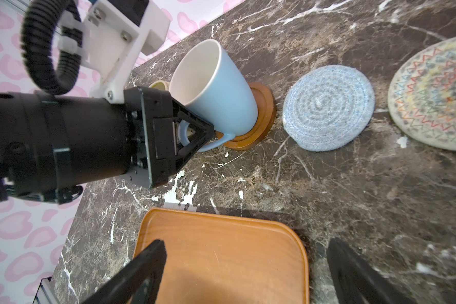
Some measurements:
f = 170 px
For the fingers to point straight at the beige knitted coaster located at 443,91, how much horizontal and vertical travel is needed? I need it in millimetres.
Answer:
183 mm right, then 61 mm up.
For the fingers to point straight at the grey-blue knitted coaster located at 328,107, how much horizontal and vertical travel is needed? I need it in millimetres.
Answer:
103 mm right, then 35 mm up.
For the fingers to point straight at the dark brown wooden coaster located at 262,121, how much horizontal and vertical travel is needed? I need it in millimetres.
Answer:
29 mm right, then 9 mm up.
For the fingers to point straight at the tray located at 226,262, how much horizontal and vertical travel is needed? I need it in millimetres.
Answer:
21 mm left, then 136 mm down.
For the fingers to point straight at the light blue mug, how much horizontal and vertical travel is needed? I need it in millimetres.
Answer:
29 mm left, then 60 mm up.
